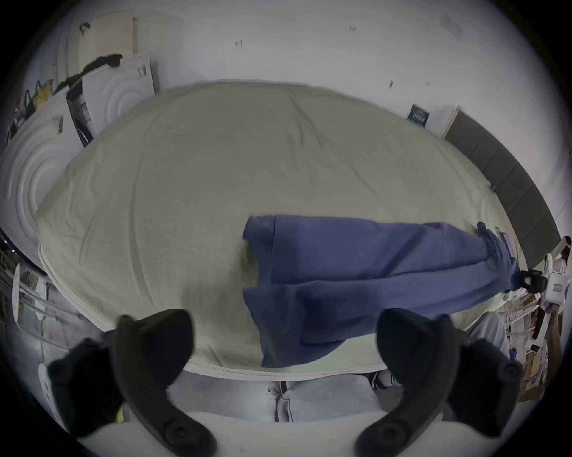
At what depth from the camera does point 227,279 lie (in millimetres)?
149

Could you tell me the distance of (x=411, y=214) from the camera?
232 millimetres

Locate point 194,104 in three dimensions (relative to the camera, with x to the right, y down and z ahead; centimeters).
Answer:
(-30.1, -40.9, 40.4)

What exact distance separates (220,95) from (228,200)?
0.55 metres

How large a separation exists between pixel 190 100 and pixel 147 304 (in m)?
0.67

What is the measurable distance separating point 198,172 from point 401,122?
0.92m

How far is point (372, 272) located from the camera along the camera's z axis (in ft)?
0.53

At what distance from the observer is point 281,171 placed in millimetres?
240

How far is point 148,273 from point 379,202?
1.040 ft

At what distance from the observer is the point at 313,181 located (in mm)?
237

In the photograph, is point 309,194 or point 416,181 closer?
point 309,194

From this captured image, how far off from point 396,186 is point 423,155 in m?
0.32

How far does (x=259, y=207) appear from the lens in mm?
199

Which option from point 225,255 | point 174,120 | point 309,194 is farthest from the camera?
point 174,120

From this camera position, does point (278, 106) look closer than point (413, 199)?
No

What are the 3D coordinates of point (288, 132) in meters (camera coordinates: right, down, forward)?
(0.005, -0.198, 0.311)

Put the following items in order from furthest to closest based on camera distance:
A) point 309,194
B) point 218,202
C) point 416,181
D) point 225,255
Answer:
point 416,181, point 309,194, point 218,202, point 225,255

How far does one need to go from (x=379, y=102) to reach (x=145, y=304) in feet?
4.55

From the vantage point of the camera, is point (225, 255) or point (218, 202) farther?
point (218, 202)

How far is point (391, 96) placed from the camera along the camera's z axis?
29.70 inches

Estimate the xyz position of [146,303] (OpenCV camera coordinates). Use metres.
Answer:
(-0.139, 0.074, 0.120)

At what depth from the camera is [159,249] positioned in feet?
0.50

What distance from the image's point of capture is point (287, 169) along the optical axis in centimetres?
24.3
